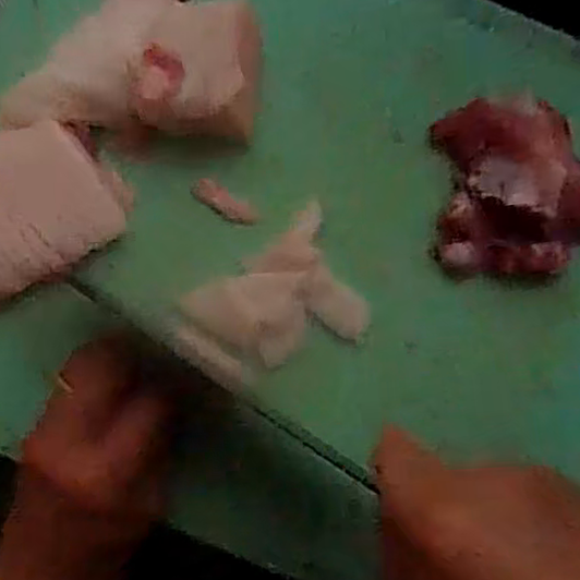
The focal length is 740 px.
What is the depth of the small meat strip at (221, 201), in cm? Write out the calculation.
Edge pixels: (194, 183), (256, 222)
True size ≈ 3.6 cm
Size in the image = √((256 - 194)² + (222 - 183)²) = 73 px
Distance = focal length · true size / size in the image = 740 · 3.6 / 73 = 36.5 cm
